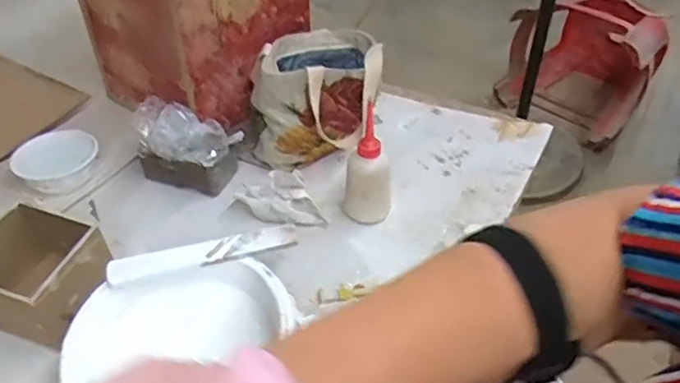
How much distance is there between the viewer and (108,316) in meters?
0.623

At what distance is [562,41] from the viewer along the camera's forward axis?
6.935 feet

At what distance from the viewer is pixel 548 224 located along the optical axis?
1.017 feet

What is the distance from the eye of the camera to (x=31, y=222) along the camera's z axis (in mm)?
701

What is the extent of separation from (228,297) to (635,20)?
5.172ft

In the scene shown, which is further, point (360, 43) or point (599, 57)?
point (599, 57)

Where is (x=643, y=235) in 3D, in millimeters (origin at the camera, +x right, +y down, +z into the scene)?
(141, 20, 280)

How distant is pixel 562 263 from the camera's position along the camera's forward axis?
296mm

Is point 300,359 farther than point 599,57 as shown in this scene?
No

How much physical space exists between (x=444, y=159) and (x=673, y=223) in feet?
2.133

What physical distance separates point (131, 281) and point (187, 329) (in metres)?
0.078

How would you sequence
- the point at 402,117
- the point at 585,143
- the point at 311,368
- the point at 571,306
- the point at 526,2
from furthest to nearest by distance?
the point at 526,2 → the point at 585,143 → the point at 402,117 → the point at 571,306 → the point at 311,368

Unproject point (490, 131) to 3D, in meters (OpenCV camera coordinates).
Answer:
(0.231, -0.093, 0.928)

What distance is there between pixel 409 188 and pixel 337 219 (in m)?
0.115

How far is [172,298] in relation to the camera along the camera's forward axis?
25.55 inches

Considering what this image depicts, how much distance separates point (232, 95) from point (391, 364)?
707mm

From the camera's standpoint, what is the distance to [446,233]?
2.589 feet

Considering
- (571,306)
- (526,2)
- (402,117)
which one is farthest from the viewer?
(526,2)

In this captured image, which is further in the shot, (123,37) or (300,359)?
(123,37)

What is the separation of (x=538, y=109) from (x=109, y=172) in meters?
1.536

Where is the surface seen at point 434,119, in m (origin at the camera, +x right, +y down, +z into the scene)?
(0.155, -0.117, 0.987)

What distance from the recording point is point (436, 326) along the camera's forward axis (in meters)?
0.281

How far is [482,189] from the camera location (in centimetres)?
84.9
